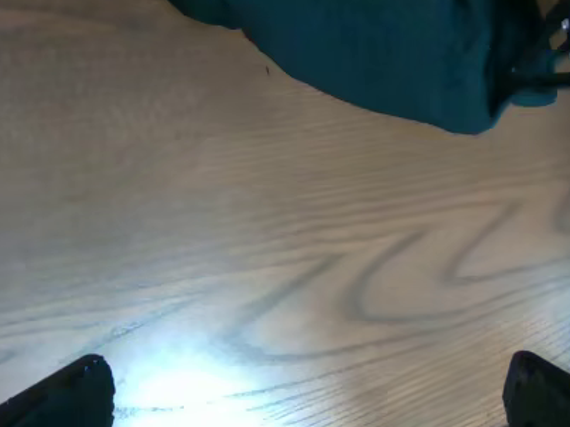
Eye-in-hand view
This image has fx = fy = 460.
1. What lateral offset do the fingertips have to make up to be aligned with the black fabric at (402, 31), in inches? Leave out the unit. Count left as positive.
-3.0
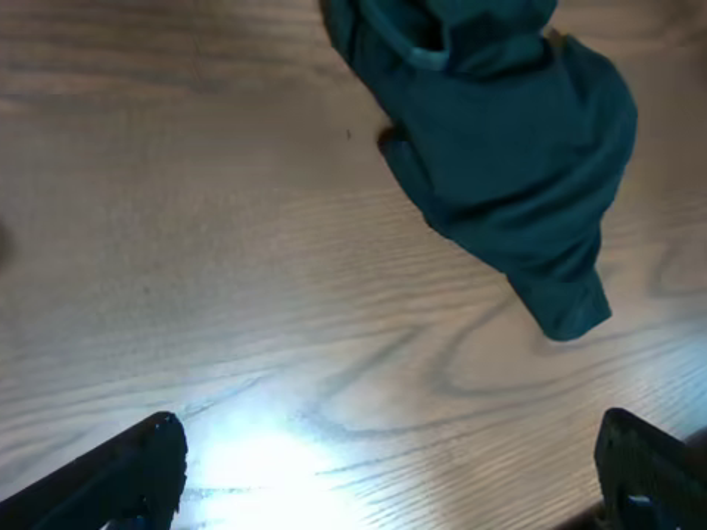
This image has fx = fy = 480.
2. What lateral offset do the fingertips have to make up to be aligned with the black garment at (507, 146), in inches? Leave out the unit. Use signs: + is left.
-3.3
